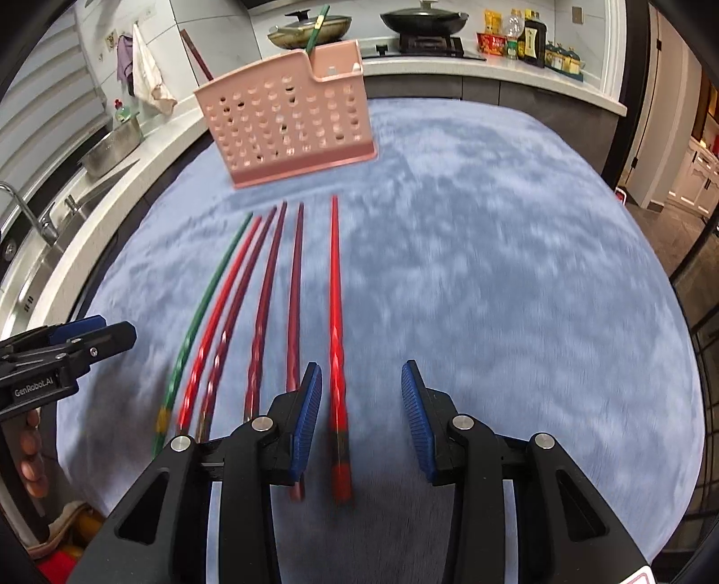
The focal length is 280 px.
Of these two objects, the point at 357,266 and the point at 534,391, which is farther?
the point at 357,266

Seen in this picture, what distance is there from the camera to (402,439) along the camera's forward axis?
0.437 feet

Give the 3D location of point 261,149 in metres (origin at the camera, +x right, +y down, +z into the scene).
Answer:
(-0.114, -0.174, 0.270)

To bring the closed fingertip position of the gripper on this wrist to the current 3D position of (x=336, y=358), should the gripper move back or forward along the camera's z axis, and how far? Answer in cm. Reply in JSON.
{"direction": "forward", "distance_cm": 3.4}

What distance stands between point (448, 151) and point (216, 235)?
0.889ft

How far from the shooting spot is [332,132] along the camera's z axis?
0.860ft

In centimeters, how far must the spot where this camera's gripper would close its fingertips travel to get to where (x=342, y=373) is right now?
3.3

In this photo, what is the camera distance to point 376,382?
0.503ft

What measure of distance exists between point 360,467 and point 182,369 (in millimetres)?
149

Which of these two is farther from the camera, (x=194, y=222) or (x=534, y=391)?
(x=194, y=222)

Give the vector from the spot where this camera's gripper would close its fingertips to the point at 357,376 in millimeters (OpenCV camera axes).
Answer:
(-3, 6, 28)

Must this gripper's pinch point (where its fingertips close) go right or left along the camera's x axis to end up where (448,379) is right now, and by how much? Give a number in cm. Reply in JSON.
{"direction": "right", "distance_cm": 4.8}

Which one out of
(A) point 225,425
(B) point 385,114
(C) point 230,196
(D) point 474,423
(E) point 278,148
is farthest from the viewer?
(B) point 385,114

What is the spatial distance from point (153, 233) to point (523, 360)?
1.427 feet

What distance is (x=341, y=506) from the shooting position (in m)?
0.117

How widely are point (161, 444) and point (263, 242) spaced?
0.191 metres

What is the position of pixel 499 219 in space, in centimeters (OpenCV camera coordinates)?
(11.6, -7.0, 20.6)

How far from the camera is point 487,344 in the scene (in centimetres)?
15.3

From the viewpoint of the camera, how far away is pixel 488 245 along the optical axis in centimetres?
19.3

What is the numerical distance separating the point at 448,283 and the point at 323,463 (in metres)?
0.137

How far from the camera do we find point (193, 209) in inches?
12.02

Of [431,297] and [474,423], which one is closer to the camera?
[474,423]

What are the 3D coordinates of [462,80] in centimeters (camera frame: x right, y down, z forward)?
(29.6, -65.1, 58.2)

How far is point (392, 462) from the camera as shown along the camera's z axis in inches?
4.99

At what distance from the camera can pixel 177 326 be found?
0.654 feet

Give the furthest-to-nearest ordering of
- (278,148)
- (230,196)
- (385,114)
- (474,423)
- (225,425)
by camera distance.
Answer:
(385,114) → (230,196) → (278,148) → (225,425) → (474,423)

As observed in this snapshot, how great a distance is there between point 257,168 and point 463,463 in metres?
0.342
